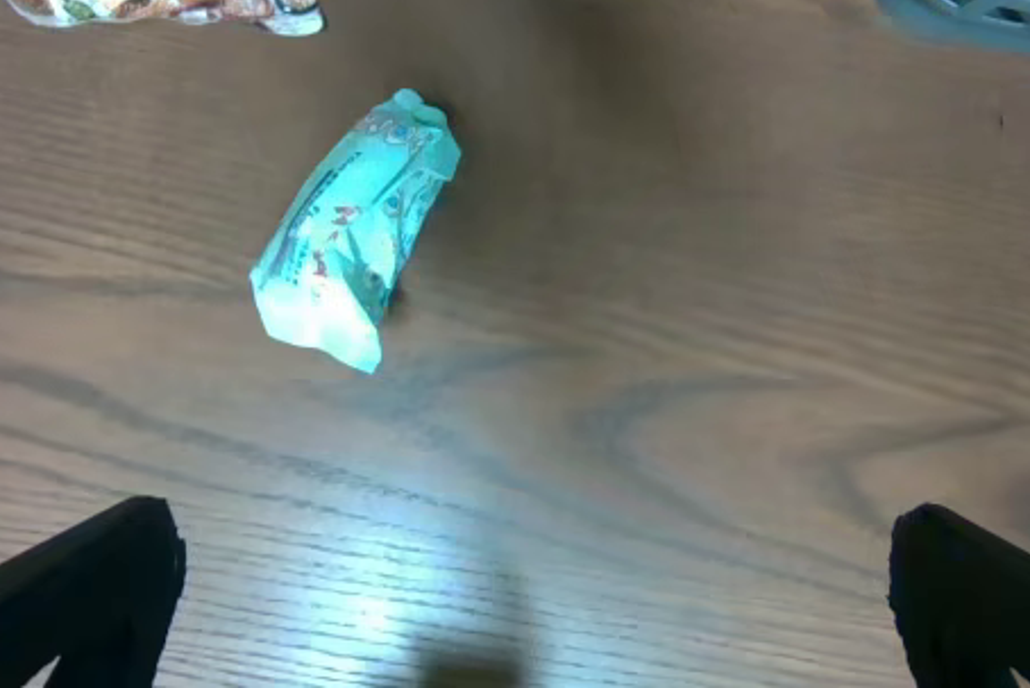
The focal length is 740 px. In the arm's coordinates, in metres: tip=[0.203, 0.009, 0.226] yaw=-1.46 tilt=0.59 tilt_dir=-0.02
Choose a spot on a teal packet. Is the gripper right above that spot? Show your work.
Teal packet: pixel (325, 275)
Going straight down, the gripper lands at: (482, 424)
Offset right in the picture ≈ -0.062 m
Offset up in the picture ≈ 0.058 m
Picture right, in the arm's axes = (cos(yaw), sin(yaw)) = (cos(-1.46), sin(-1.46)) = (0.111, -0.994)
Picture up, in the arm's axes = (-sin(yaw), cos(yaw)) = (0.994, 0.111)
Move = offset right × picture right + offset up × picture up = -0.062 × (0.111, -0.994) + 0.058 × (0.994, 0.111) = (0.051, 0.068) m
New position = tip + move = (0.203, 0.009) + (0.051, 0.068) = (0.254, 0.077) m
Length of the move = √(0.051² + 0.068²) = 0.085 m
Lined up (within 0.02 m)? 0.085 ≥ 0.02, so no
